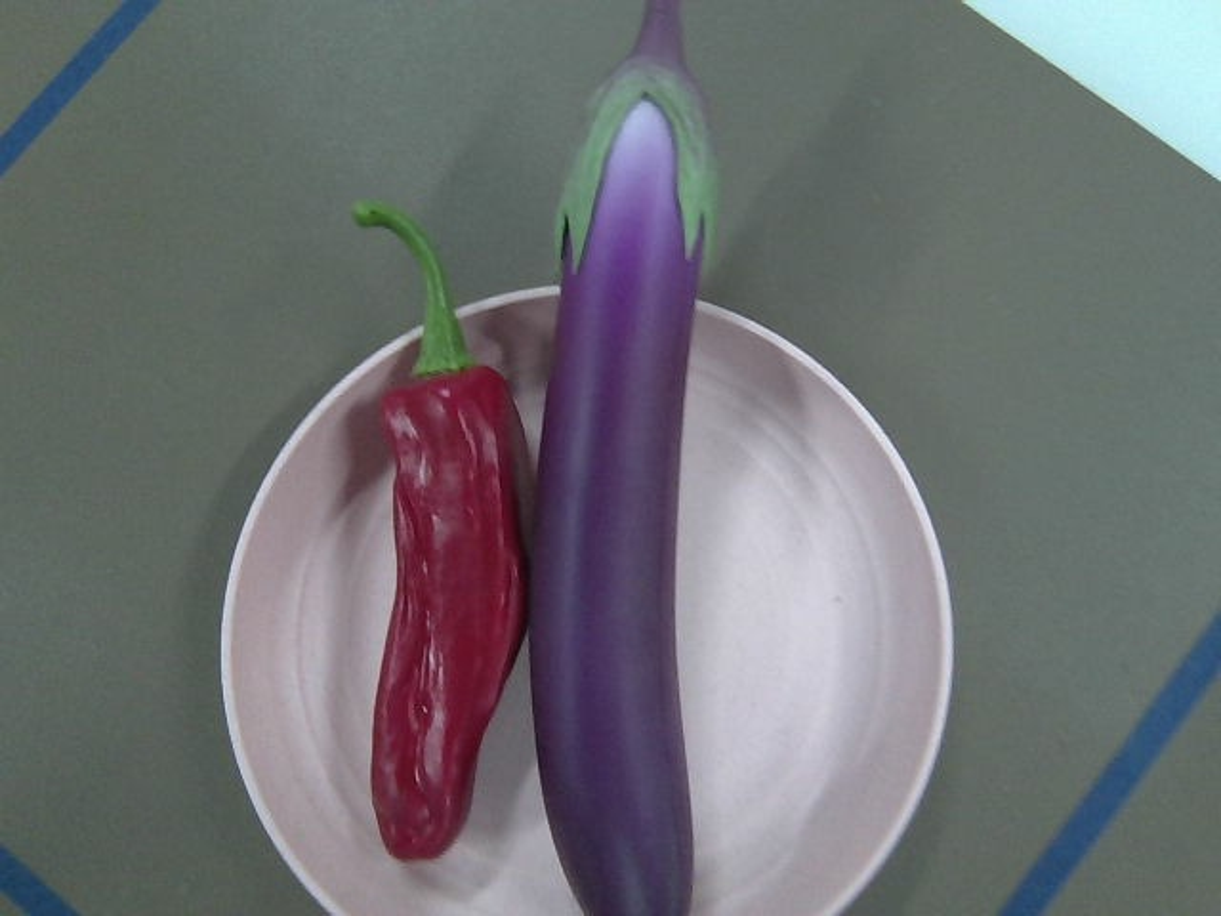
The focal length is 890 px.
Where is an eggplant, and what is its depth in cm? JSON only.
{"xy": [641, 182], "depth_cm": 21.8}
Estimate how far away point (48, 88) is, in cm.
29.5
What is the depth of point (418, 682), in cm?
23.4
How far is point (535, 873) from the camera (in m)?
0.252
